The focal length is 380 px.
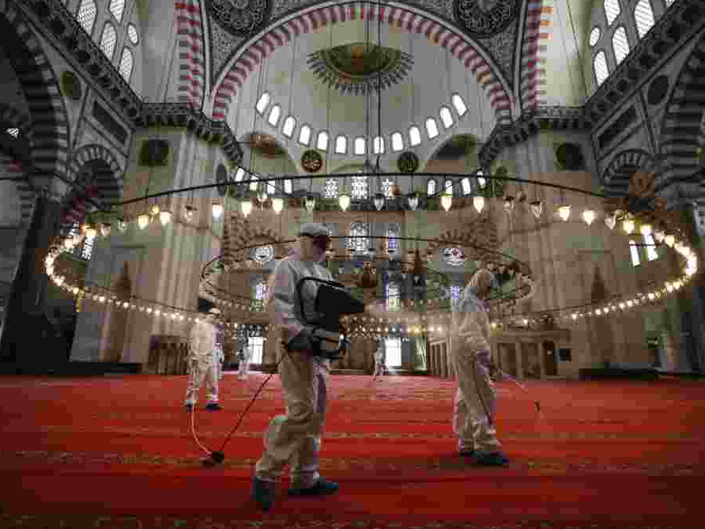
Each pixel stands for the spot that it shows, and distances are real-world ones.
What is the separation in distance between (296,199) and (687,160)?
51.0 feet

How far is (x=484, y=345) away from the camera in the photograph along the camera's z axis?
266 cm

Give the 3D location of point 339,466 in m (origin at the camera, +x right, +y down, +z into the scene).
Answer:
(-0.08, 1.30, 2.45)

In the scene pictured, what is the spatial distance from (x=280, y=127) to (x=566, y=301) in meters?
16.1

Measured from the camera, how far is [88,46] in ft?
36.5

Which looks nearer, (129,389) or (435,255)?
(129,389)

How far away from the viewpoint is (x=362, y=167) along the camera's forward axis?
22874 millimetres

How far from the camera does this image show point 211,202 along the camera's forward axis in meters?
14.7

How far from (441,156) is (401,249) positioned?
6.22 m

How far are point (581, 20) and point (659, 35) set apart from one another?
4.70m

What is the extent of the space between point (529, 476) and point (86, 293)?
1092cm

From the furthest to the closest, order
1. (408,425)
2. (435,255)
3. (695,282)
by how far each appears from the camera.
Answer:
1. (435,255)
2. (695,282)
3. (408,425)

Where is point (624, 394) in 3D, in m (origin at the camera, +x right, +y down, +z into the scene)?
(5.28, 2.51, 7.38)

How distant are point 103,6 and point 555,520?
54.6ft

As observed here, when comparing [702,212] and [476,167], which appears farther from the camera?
[476,167]

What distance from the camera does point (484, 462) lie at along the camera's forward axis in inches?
97.9

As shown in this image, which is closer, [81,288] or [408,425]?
[408,425]

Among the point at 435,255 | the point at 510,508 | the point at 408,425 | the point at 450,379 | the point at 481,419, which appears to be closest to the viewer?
the point at 510,508

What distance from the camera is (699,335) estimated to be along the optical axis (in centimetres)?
912

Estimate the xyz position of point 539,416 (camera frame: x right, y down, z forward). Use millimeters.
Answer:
(2229, 1811, 4538)

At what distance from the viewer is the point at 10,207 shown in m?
17.2

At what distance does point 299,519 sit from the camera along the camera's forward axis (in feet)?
5.36

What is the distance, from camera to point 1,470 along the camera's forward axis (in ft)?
7.11
